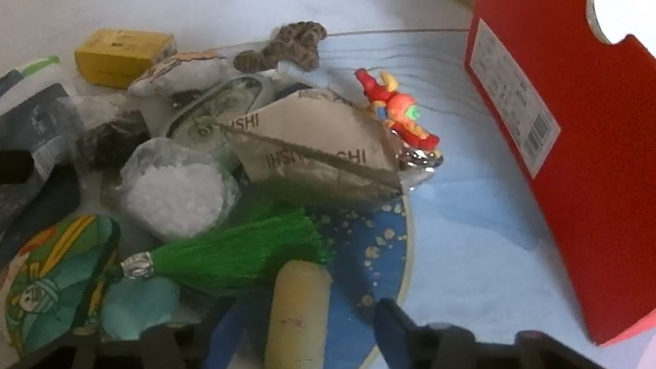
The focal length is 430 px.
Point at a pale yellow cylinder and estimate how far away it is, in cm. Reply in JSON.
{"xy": [297, 324], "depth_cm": 15.6}
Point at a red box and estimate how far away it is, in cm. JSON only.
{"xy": [622, 173], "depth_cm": 13.4}
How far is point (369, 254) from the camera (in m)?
0.190
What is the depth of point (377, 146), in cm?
15.9
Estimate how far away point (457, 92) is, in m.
0.255
